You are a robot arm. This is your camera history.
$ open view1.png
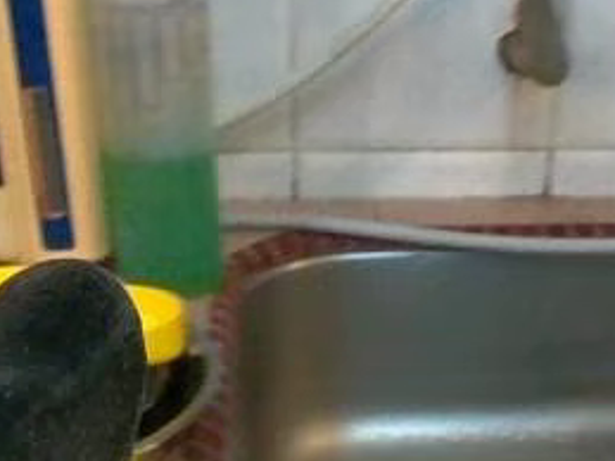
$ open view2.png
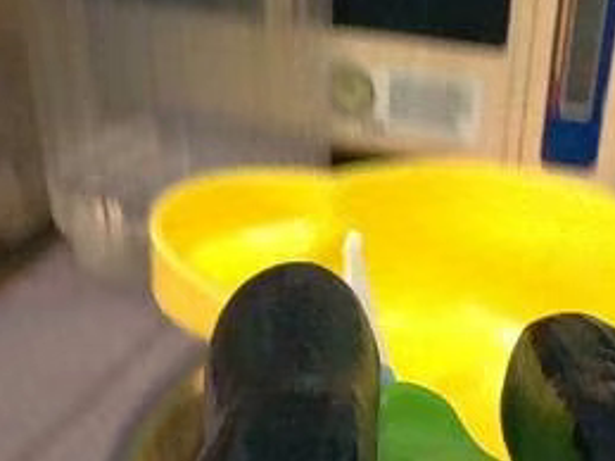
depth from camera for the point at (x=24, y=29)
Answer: 276 mm.
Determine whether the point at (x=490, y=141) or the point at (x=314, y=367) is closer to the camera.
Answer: The point at (x=314, y=367).
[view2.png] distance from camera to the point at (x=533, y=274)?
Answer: 212 mm.
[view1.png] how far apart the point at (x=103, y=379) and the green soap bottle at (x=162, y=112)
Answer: 428 mm.
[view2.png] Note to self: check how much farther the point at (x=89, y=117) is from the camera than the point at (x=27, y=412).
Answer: 40 mm.
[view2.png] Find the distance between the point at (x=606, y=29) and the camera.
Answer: 288 mm.
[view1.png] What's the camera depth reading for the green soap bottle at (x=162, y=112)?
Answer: 508 mm.
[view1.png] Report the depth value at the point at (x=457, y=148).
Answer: 706 mm.
